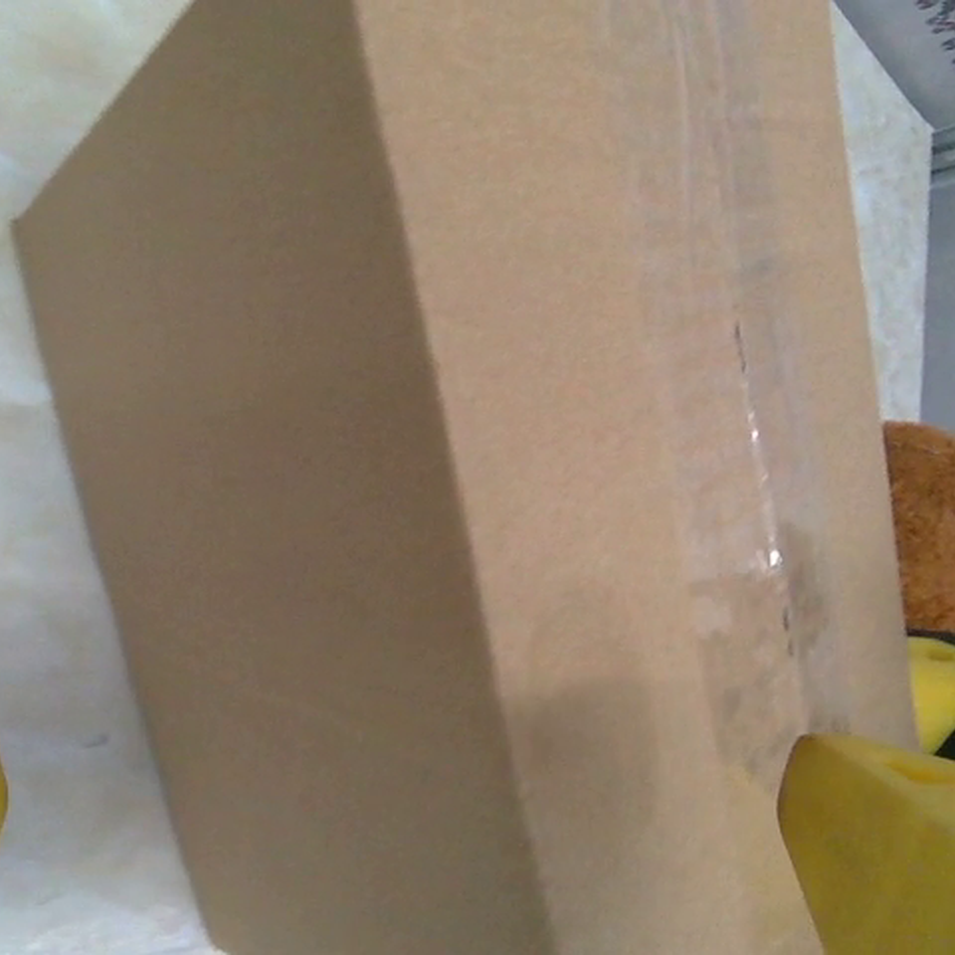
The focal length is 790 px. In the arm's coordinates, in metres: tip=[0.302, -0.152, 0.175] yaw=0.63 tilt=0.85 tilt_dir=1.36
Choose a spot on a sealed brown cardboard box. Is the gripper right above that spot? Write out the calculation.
Sealed brown cardboard box: pixel (418, 478)
Going straight down, the gripper lands at: (15, 636)
Error right in the image ~ 0.007 m
Error up in the image ~ 0.036 m
Image right, in the arm's axes = (cos(yaw), sin(yaw)) = (cos(0.63), sin(0.63)) = (0.808, 0.589)
Image up, in the arm's axes = (-sin(yaw), cos(yaw)) = (-0.589, 0.808)
Move = error right * image right + error up * image up = 0.007 * (0.808, 0.589) + 0.036 * (-0.589, 0.808) = (-0.016, 0.033) m
New position = tip + move = (0.302, -0.152) + (-0.016, 0.033) = (0.286, -0.119) m
Length of the move = sqrt((-0.016)**2 + 0.033**2) = 0.037 m
Lined up (within 0.02 m)? 0.037 >= 0.02, so no
